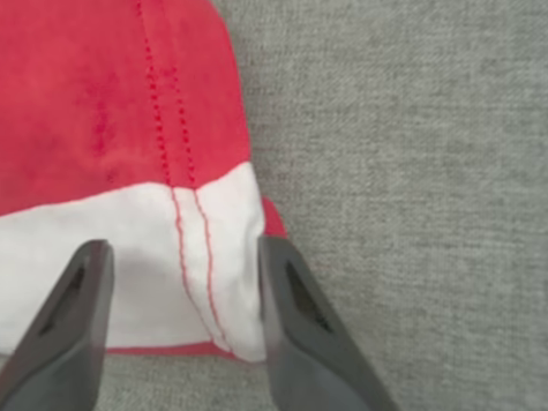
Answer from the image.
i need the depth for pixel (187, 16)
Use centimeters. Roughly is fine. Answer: Approximately 12 centimeters.
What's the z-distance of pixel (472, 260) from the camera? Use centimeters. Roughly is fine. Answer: Approximately 12 centimeters.
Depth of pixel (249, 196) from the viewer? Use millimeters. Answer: Approximately 115 millimeters.
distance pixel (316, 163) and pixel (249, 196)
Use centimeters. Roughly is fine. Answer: Approximately 2 centimeters.
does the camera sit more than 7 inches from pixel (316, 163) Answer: No.
